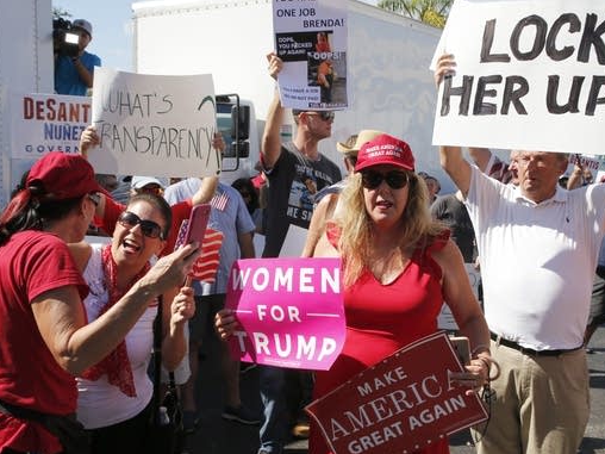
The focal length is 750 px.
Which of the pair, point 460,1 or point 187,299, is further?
point 460,1

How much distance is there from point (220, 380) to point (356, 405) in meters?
4.27

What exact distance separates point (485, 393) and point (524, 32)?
151 centimetres

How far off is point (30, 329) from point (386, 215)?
1263 millimetres

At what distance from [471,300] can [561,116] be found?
90cm

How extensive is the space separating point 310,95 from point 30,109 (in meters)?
2.28

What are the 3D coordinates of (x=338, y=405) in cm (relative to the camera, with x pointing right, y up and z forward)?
(13, -63, 264)

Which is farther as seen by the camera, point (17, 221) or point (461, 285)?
point (461, 285)

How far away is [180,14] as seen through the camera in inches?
415

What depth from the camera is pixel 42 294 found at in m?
2.09

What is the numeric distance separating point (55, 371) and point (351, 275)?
3.42 ft

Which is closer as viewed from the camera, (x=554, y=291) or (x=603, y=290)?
(x=554, y=291)

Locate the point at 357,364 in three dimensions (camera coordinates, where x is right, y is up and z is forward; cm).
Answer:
(20, -48, 265)

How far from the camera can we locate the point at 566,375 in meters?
3.21

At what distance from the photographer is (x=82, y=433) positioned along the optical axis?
7.89 ft

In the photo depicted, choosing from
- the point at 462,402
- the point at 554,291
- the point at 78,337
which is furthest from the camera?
the point at 554,291

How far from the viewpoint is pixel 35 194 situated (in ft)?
7.75

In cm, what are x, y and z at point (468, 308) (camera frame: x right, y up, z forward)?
(62, -30, 279)

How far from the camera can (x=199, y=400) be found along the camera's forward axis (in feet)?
20.2

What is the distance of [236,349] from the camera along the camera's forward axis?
276 cm

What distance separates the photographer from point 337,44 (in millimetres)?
4446

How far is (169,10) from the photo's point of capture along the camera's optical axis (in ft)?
34.9

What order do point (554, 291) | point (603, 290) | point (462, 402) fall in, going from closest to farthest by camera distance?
point (462, 402) → point (554, 291) → point (603, 290)
